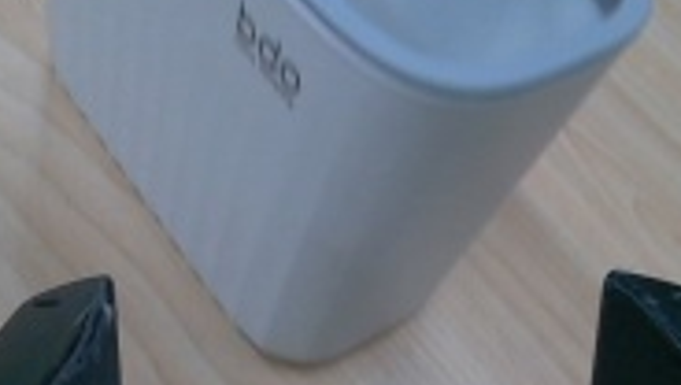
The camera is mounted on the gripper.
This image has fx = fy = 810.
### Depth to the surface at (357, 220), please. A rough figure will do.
Its depth is about 17 cm.

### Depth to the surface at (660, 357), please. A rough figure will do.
Its depth is about 9 cm.

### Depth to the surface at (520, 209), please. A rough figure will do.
Its depth is about 28 cm.

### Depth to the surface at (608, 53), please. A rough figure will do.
Its depth is about 17 cm.

